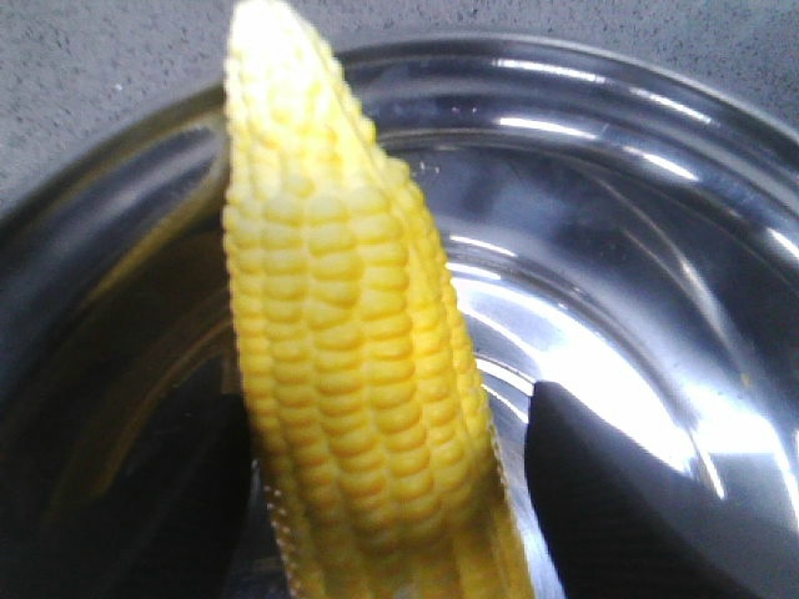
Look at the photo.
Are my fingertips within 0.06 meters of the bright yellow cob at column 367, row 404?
yes
